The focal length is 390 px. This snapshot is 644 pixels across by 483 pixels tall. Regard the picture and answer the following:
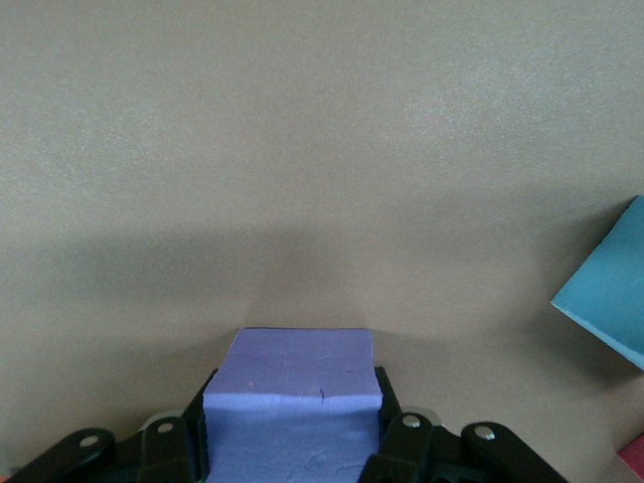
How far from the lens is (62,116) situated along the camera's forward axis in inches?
6.64

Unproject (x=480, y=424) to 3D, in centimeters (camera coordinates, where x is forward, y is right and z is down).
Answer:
(10.9, 4.4, 5.1)

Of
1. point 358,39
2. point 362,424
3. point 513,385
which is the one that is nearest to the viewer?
point 362,424

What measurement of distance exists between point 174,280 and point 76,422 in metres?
0.091

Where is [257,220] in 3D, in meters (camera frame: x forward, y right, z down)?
(0.173, -0.030, -0.010)

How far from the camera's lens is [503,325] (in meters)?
0.177

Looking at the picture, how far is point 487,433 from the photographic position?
104mm

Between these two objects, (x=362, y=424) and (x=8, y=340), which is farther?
(x=8, y=340)

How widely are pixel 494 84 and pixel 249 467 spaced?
0.172 meters

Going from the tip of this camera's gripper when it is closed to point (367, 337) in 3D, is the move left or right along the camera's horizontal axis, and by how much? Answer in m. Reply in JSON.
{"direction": "right", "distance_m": 0.030}

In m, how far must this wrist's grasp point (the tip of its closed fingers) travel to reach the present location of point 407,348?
0.053

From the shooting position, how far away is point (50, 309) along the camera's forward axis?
0.183 metres

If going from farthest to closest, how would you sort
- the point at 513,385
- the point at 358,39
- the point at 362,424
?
the point at 513,385 → the point at 358,39 → the point at 362,424

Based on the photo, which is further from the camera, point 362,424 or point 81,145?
point 81,145

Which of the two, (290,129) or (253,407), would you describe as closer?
(253,407)

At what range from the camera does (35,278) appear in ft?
0.593

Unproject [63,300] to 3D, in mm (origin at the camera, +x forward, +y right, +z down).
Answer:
(182, -123, 27)

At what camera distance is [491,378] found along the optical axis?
18.1cm

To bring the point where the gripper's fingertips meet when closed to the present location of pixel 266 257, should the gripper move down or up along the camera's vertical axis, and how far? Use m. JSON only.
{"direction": "up", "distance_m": 0.053}

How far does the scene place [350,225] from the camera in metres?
0.172

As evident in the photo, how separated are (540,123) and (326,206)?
0.319ft

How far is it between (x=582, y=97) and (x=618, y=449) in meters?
0.164

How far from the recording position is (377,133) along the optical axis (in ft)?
0.543

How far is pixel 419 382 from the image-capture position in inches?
7.18

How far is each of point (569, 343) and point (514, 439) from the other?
0.096m

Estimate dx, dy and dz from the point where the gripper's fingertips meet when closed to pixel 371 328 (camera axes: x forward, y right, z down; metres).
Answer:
(0.015, 0.032, -0.021)

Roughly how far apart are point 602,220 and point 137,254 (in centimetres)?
20.7
